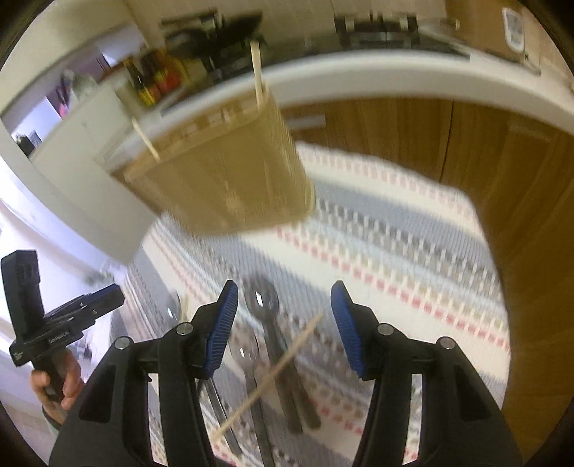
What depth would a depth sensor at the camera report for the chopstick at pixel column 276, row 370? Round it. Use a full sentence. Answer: The camera sees the chopstick at pixel column 276, row 370 at a depth of 0.18 meters.
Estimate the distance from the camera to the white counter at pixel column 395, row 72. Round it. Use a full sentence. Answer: In this image, the depth of the white counter at pixel column 395, row 72 is roughly 0.22 meters.
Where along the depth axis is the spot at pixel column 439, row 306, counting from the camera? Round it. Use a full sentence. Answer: The distance between the lens and the spot at pixel column 439, row 306 is 0.16 meters.
